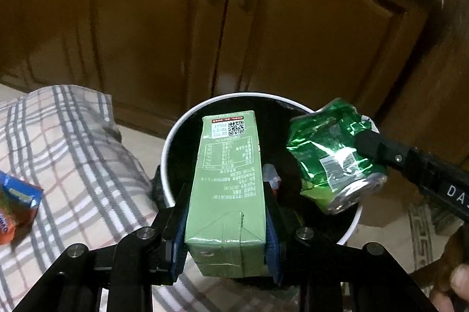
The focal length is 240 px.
- open gripper how much for the pale green rectangular carton? Report lengths in centimeters. No need to be exact.
- 3 centimetres
- Camera-to-pale green rectangular carton range? Report lengths in centimeters. No need to be exact.
- 9 centimetres
